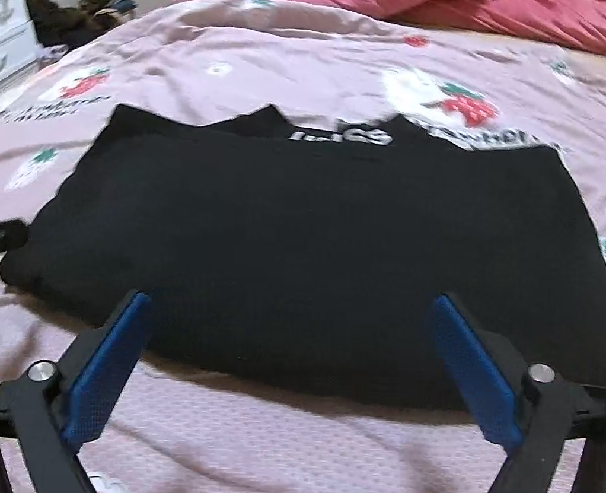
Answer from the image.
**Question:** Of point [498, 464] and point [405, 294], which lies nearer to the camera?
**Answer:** Closer: point [498, 464]

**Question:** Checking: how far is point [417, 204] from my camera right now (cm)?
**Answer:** Roughly 24 cm from the viewpoint.

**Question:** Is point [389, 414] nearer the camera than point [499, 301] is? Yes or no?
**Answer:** yes

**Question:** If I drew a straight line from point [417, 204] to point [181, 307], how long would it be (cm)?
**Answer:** My estimate is 17 cm.

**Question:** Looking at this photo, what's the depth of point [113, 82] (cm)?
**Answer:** Its depth is about 47 cm.

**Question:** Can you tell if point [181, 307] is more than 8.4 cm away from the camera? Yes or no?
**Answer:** yes

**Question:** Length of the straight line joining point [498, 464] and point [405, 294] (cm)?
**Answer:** About 11 cm, straight-line.

